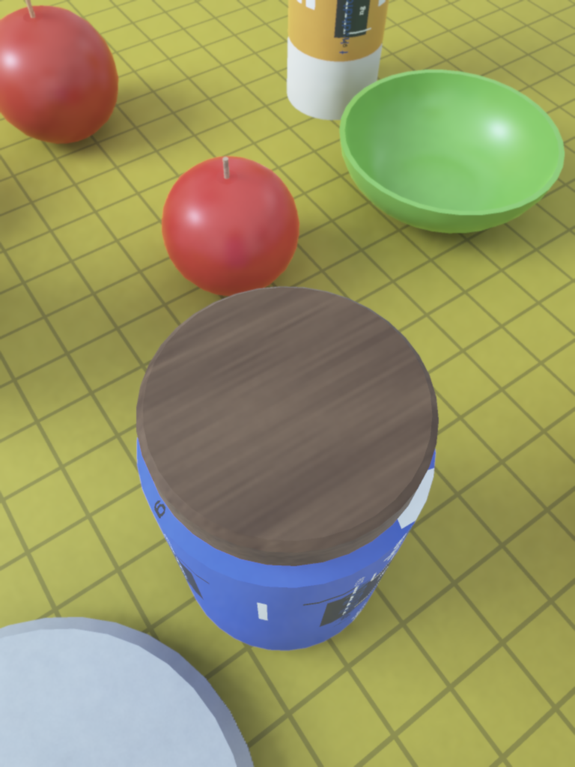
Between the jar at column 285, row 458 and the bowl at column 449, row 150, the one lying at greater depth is the bowl.
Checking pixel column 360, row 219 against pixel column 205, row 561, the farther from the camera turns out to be pixel column 360, row 219.
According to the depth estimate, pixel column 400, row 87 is 37 centimetres from the camera.
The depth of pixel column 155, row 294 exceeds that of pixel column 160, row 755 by 12 centimetres.
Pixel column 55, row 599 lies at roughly 25 centimetres from the camera.
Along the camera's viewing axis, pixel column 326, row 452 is 14 centimetres out.
